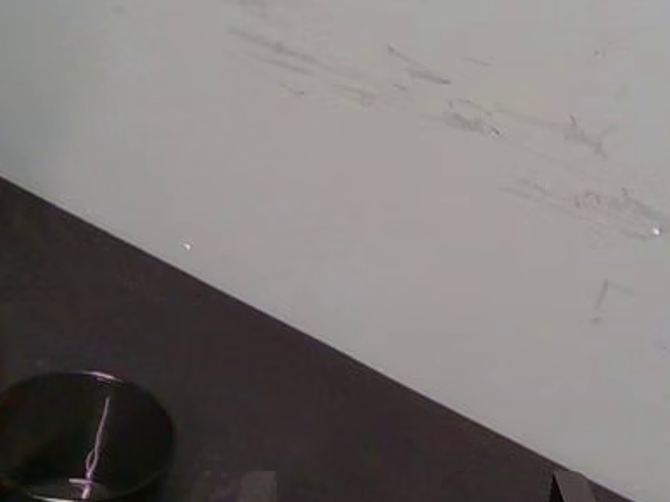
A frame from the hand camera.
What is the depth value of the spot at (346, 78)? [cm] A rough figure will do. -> Around 40 cm.
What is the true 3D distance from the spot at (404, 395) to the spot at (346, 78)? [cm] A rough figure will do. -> The distance is about 20 cm.
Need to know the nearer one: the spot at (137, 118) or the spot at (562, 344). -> The spot at (562, 344).
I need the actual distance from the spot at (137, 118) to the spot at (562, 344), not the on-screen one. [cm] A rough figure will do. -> About 31 cm apart.
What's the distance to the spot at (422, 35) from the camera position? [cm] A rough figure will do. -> 38 cm from the camera.
